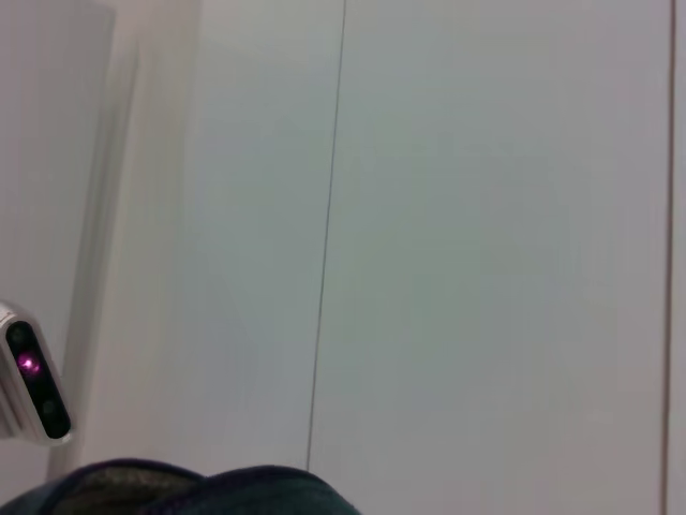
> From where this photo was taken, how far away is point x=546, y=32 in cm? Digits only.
45.4
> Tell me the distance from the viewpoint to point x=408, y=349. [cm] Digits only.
53.1
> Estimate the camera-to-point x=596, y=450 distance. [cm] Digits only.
42.7
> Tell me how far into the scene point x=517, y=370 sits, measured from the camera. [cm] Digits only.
46.6
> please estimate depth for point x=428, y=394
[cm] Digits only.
51.6
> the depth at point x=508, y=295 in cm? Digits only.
47.5
